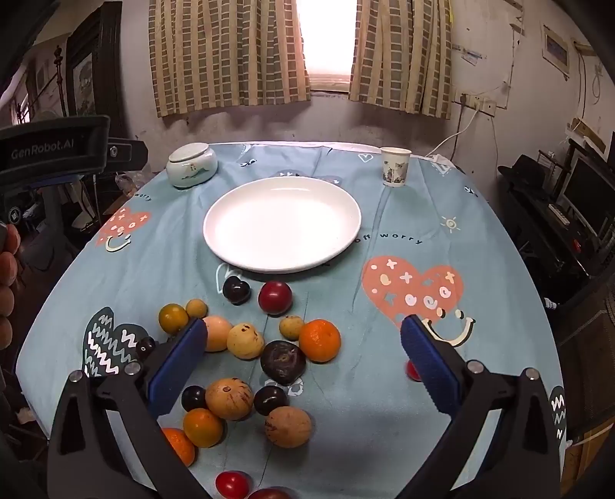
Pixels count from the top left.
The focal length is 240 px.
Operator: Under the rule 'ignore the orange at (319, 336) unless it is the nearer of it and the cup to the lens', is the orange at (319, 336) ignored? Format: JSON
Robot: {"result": "no"}
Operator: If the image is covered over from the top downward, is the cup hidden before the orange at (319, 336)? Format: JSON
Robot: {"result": "yes"}
